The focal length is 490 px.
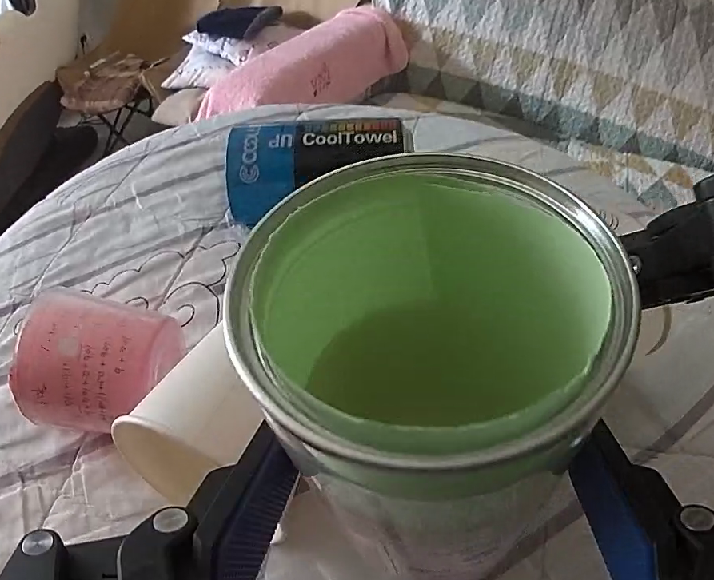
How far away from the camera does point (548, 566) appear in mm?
163

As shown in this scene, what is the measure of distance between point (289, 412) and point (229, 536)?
0.096ft

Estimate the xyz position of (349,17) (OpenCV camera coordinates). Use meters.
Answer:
(-0.038, -0.677, 1.099)

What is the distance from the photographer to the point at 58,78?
4.888 feet

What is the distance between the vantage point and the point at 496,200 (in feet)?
0.316

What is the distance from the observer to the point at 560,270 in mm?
93

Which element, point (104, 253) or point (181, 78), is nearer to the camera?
point (104, 253)

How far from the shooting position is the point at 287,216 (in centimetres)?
9.5

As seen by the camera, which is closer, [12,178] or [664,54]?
[664,54]

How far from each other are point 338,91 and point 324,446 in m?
1.093

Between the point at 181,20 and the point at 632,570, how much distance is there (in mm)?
1978

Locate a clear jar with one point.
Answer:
(433,343)

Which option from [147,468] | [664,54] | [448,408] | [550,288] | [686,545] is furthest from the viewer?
[664,54]

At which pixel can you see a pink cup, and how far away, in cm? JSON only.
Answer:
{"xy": [93, 359], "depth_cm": 18.2}

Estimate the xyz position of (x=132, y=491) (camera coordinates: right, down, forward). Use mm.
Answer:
(-104, 89, 193)

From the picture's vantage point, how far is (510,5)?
3.393ft

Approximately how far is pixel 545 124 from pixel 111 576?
1.269m

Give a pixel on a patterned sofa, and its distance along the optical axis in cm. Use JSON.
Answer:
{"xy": [601, 31], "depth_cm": 96.2}

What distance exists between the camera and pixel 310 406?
71 millimetres

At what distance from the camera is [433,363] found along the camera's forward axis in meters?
0.121

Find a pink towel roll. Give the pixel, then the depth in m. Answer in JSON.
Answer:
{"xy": [305, 67], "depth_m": 0.934}
